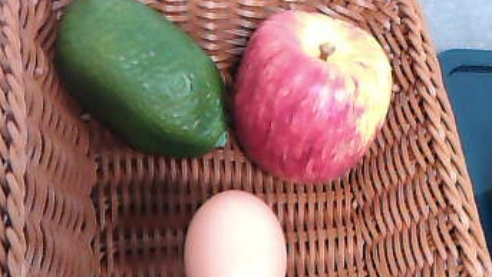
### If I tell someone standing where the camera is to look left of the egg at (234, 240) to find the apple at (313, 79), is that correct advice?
no

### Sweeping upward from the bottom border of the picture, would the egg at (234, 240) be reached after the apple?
no

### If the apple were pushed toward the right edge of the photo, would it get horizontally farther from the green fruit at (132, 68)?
yes

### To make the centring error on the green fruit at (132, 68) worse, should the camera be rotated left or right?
right

